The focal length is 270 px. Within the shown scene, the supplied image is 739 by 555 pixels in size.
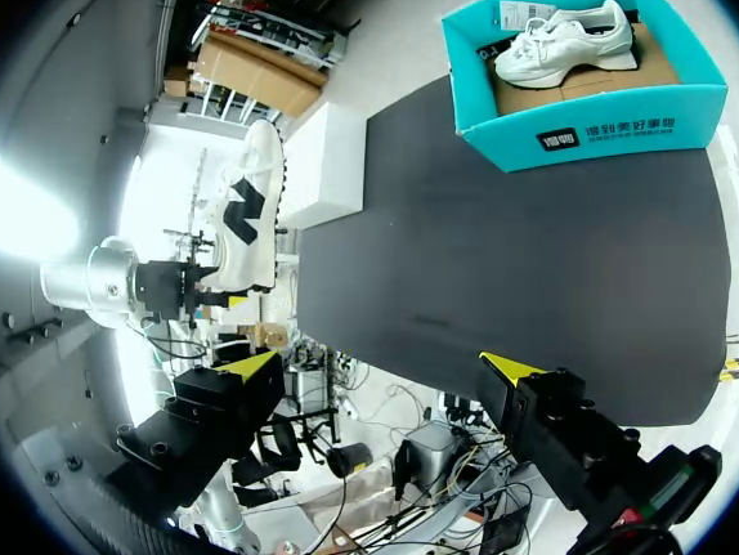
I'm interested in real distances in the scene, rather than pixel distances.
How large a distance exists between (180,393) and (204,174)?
519.9 centimetres

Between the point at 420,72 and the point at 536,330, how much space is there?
201.8cm

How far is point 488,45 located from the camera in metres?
0.356

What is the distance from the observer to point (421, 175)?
563mm

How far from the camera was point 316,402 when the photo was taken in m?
2.072

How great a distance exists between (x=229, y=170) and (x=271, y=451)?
252.8cm

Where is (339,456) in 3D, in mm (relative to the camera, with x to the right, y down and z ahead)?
(-231, 1293, 1651)

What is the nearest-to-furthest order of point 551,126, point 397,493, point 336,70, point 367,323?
point 551,126 < point 367,323 < point 397,493 < point 336,70

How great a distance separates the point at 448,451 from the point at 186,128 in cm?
569.8

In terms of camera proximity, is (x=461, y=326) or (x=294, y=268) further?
(x=294, y=268)

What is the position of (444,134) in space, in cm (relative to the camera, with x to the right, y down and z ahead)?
(16.0, -30.6, 51.2)

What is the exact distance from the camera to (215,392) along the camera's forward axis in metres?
0.067

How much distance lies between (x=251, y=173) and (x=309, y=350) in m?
2.126

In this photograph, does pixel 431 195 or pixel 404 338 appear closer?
pixel 431 195

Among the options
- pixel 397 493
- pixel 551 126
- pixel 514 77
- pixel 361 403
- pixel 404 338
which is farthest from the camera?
pixel 361 403

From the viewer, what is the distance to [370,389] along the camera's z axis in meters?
1.844

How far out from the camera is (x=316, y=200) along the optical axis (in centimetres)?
64.2

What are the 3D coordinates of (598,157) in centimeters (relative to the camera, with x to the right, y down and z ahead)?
(34.6, -17.6, 27.3)

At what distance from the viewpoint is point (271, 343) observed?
2816 millimetres

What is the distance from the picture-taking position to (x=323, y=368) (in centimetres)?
213.2

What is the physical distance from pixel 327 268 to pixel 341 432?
1864mm

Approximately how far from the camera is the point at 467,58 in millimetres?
351

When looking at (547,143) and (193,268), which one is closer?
(547,143)
